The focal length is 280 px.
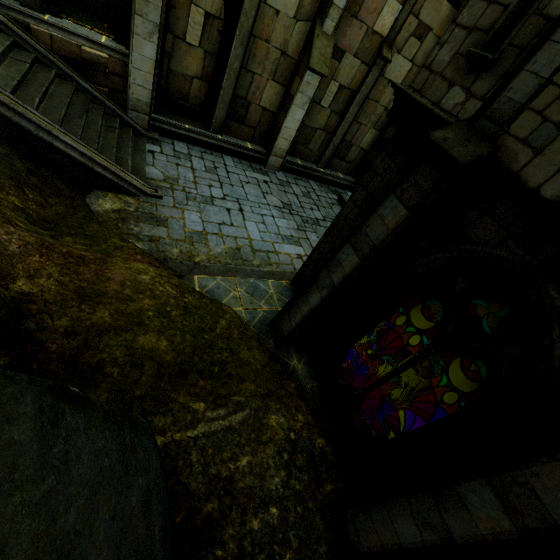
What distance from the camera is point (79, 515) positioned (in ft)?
5.66

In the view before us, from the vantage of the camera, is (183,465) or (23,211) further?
(23,211)

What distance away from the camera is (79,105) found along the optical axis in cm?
870

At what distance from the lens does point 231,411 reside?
192 inches

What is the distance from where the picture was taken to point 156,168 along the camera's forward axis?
9906mm

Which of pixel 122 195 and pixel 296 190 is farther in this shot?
pixel 296 190

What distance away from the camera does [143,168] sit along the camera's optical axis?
953 centimetres

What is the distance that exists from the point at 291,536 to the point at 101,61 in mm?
13346

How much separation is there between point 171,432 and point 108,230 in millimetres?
5353

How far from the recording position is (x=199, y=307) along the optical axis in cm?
622

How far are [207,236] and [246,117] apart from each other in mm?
7288

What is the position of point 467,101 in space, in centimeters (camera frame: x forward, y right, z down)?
(412, 277, -262)

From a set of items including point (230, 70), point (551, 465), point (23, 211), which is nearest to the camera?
point (551, 465)

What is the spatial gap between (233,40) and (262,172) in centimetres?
489

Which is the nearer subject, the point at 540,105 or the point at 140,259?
the point at 540,105

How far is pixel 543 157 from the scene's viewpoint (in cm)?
323

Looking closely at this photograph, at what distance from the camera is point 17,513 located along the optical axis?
4.28 feet

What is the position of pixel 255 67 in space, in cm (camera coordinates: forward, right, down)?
(1137, -101, -861)

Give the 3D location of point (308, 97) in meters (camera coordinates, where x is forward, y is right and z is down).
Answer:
(11.84, 1.20, -7.72)

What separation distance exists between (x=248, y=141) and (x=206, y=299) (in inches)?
394

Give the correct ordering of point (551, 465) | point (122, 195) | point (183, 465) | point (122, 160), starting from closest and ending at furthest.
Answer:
point (551, 465) < point (183, 465) < point (122, 195) < point (122, 160)

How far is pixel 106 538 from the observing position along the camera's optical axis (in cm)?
196

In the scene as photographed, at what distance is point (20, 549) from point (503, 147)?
5501 millimetres
